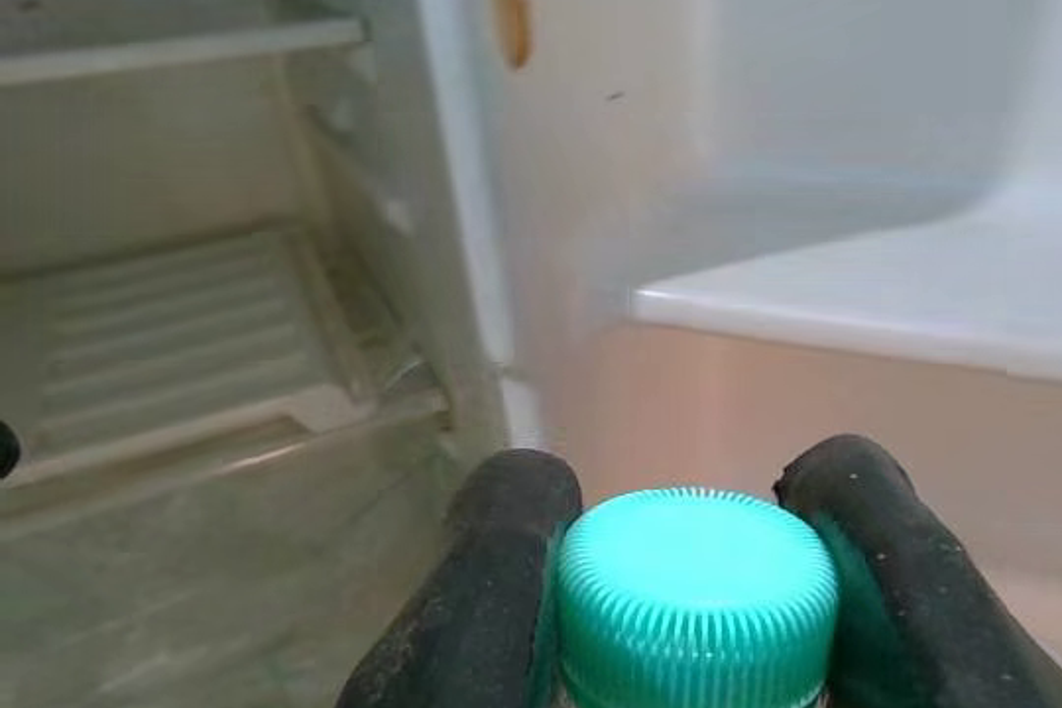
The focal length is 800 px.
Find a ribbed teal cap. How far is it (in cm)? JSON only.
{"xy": [697, 594], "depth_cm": 7.2}
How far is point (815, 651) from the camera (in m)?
0.073
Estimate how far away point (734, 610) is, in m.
0.070
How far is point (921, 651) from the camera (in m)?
0.063
